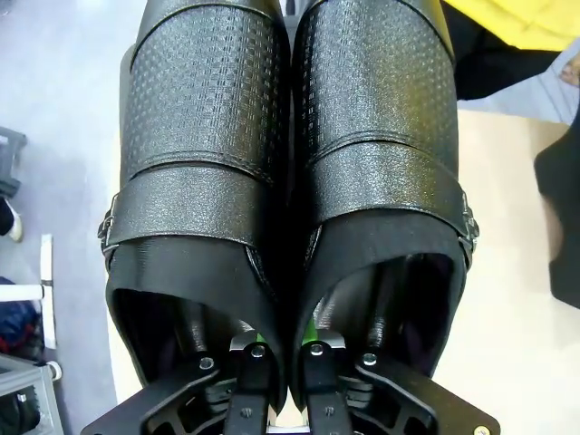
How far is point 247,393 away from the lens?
0.288ft

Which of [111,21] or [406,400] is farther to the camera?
[111,21]

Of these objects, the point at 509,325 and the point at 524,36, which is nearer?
the point at 509,325

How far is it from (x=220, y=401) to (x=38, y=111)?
187.6 centimetres

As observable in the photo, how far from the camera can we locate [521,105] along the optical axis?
115.1cm

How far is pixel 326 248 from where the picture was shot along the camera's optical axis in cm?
10.1

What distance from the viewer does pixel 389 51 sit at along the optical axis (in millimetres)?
106

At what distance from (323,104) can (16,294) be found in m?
1.432

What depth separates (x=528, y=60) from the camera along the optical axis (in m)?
0.468

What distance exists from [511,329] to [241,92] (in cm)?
34.5

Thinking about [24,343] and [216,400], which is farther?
[24,343]

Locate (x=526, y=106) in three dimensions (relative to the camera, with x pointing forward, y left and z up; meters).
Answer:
(1.151, -1.081, 0.527)

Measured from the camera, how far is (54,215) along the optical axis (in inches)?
48.49

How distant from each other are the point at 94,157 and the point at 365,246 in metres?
1.483

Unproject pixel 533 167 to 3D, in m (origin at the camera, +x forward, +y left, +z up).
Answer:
(0.308, -0.287, 0.065)

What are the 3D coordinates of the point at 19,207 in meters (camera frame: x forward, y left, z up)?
(1.242, 1.345, 0.072)

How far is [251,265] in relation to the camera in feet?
0.332

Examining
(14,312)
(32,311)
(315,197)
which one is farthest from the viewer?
(32,311)

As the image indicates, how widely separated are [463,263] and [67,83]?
1.842m

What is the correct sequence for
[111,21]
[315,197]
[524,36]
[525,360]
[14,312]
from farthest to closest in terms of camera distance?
[111,21] → [14,312] → [524,36] → [525,360] → [315,197]

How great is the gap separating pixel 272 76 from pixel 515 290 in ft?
1.066

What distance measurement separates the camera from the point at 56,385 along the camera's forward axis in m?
1.113

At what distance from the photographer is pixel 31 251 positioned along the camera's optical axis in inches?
47.75
